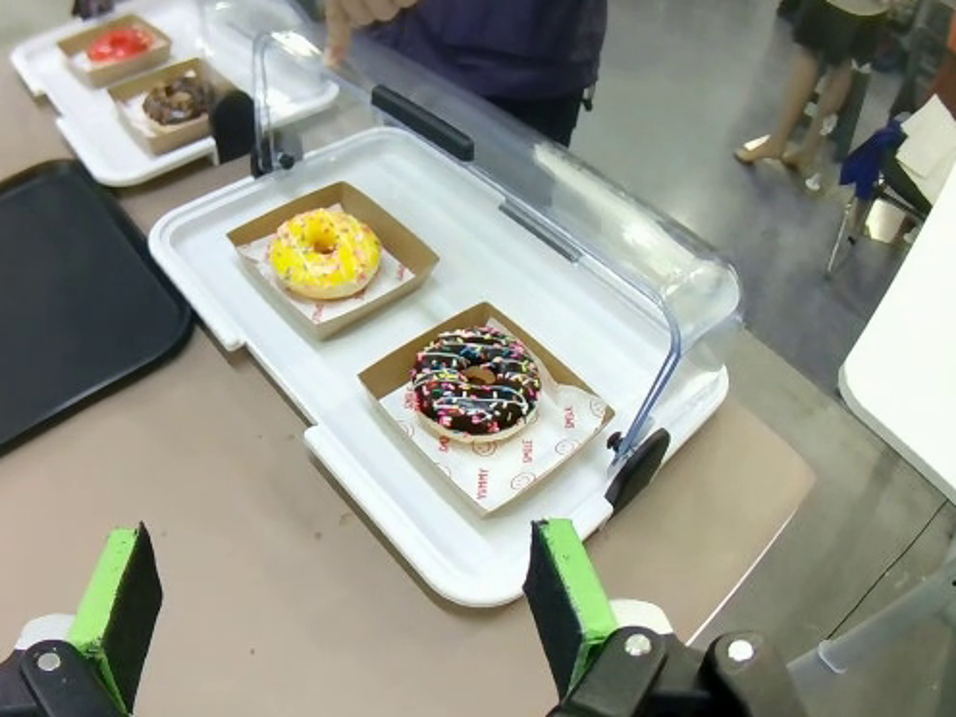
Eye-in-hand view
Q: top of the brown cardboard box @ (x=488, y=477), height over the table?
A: About 1.2 inches.
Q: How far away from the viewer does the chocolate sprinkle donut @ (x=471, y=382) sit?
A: About 19.6 inches.
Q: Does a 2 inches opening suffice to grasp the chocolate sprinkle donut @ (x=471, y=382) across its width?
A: No.
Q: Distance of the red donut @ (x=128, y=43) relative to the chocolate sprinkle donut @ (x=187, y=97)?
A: About 7.4 inches.
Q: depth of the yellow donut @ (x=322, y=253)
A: About 23.9 inches.
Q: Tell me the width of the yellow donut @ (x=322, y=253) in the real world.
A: About 3.6 inches.
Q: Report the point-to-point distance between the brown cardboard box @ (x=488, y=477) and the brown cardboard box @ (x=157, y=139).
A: About 19.9 inches.
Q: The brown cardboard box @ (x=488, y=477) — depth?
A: About 18.3 inches.
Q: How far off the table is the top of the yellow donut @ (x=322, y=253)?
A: About 1.7 inches.
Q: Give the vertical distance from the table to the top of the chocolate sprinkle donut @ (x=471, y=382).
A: About 1.9 inches.
